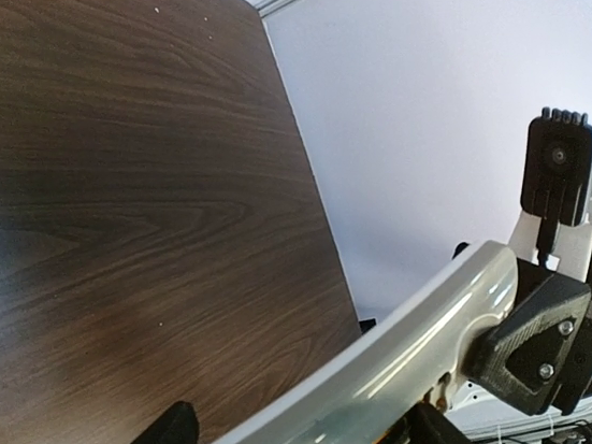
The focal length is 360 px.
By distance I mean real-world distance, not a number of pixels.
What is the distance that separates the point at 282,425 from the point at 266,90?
22.78 inches

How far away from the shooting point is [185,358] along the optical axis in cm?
27.5

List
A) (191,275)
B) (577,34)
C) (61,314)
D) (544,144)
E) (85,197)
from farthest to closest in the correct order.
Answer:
(577,34), (191,275), (85,197), (61,314), (544,144)

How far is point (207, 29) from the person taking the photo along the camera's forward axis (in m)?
0.46

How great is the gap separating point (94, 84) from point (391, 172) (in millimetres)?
524

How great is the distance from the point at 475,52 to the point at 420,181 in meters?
0.27

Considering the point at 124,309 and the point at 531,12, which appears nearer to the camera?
the point at 124,309

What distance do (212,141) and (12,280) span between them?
0.27 metres

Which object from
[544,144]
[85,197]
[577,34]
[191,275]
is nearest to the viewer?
[544,144]

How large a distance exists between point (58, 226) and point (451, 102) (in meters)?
0.63

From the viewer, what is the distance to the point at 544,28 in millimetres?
499

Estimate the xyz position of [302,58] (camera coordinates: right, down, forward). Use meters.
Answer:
(0.013, -0.344, 0.710)

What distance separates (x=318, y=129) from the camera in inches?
27.82

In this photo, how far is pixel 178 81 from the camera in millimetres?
374

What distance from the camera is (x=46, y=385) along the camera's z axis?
0.17m

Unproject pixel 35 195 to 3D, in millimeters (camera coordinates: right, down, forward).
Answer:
(-173, -19, 199)

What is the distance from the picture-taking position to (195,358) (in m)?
0.28

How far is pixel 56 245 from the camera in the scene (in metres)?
0.20

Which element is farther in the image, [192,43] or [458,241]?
[458,241]

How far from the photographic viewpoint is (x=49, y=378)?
171 millimetres

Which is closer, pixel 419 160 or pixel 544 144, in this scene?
pixel 544 144

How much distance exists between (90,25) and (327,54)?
514mm

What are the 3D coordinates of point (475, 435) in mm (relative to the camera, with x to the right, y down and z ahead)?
(379, 447, 606)
